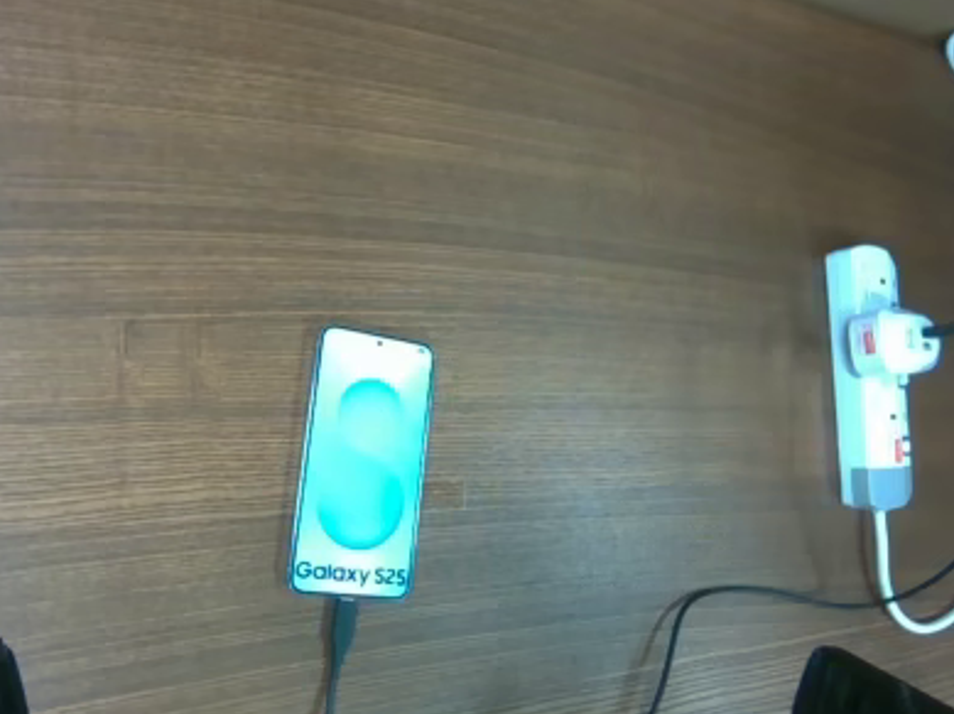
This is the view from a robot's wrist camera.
<question>Would you mind estimating how wide the phone is? Roughly is fine.</question>
<answer>69 mm</answer>
<question>Figure out the length of the phone. Roughly is fine.</question>
<answer>143 mm</answer>
